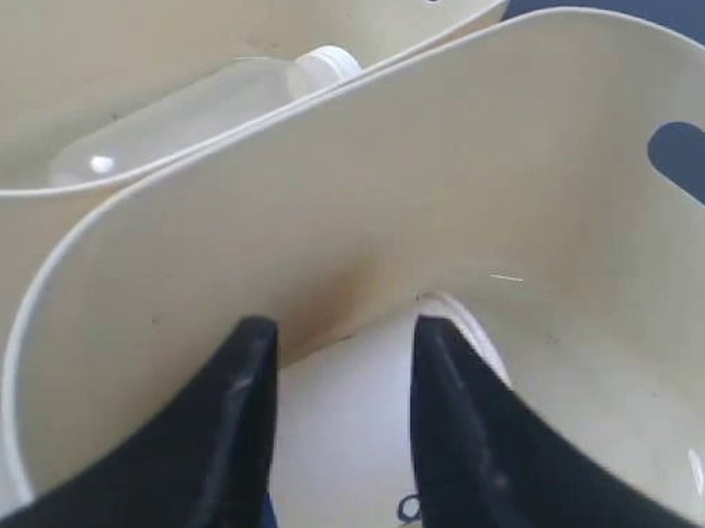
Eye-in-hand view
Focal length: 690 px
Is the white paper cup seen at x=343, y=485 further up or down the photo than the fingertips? down
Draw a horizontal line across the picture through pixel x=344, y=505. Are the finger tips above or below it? above
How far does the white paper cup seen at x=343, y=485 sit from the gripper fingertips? 13.8 centimeters
